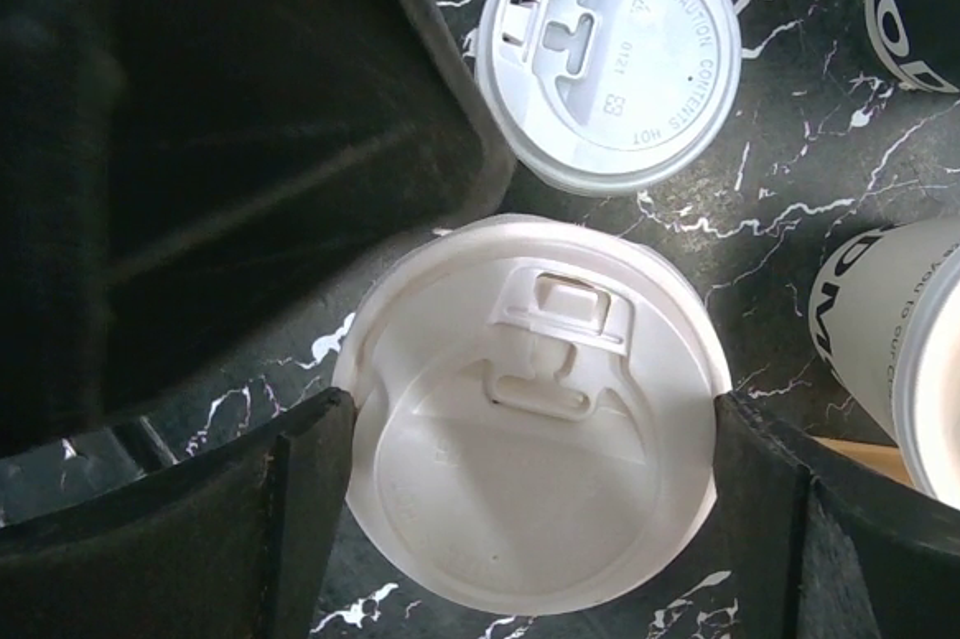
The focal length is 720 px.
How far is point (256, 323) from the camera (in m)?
0.093
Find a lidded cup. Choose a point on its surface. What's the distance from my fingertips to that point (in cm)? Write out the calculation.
Where the fingertips would meet: at (530, 405), depth ≈ 14.9 cm
Lidded cup: at (527, 412), depth ≈ 14.3 cm
Ahead = object depth - fingertip depth = 14.3 - 14.9 = -0.6 cm
Right of the fingertips ≈ 0.0 cm
Down from the fingertips ≈ 0.1 cm
Distance = √(ahead² + right² + down²) = √((-0.6)² + 0.0² + 0.1²) = 0.6 cm
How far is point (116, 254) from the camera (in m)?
0.065
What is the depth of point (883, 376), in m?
0.181
